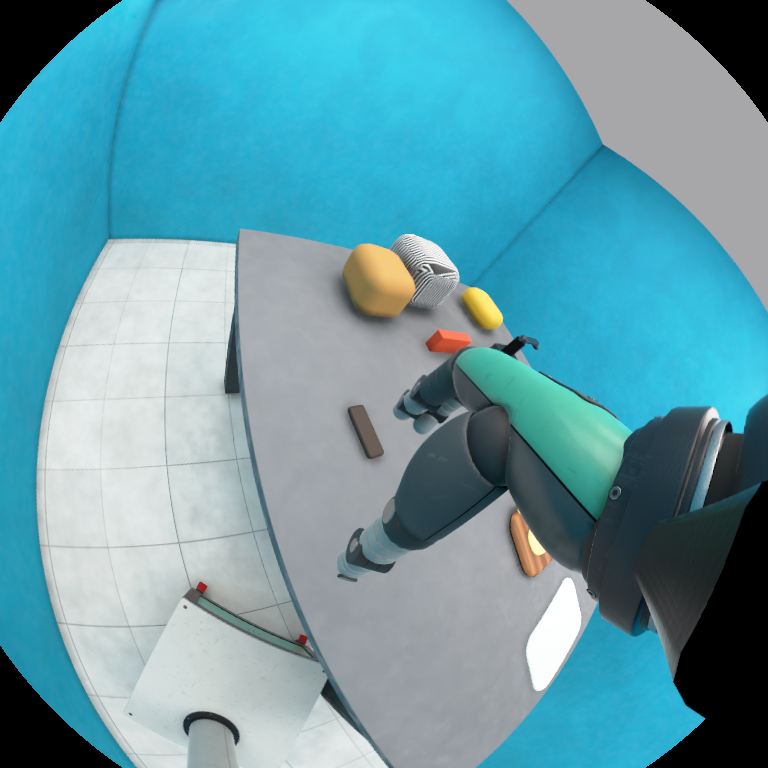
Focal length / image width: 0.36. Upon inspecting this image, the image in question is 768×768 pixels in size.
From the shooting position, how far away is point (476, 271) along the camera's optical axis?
113.58 inches

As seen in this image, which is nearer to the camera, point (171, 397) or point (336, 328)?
point (336, 328)

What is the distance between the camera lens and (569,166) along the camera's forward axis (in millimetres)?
1725

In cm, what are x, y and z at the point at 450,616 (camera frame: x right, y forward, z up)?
(11.4, 35.4, -39.8)

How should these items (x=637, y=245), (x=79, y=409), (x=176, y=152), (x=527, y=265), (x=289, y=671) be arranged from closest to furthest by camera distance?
(x=289, y=671) → (x=79, y=409) → (x=176, y=152) → (x=637, y=245) → (x=527, y=265)

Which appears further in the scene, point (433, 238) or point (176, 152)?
point (433, 238)

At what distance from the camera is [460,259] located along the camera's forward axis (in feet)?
8.655

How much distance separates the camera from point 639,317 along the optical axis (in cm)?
162.2

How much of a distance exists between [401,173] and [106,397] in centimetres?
220.7

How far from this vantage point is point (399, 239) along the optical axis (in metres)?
0.727

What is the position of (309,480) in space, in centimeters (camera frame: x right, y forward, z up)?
(-11.0, 38.7, -14.2)

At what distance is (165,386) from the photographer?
0.961 meters

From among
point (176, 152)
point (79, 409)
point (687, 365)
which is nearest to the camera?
point (79, 409)

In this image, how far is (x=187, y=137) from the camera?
848mm

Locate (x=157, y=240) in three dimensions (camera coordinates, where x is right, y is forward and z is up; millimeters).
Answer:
(-1547, 1289, 980)

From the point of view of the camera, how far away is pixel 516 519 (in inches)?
20.95

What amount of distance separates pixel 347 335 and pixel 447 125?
6.218 ft

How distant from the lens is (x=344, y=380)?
52.7 cm

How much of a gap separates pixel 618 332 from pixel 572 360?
1.739 feet

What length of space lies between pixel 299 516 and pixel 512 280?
302.2cm

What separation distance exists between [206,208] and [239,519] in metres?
1.820

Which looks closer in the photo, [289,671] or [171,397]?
[289,671]

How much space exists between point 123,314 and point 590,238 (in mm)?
3548
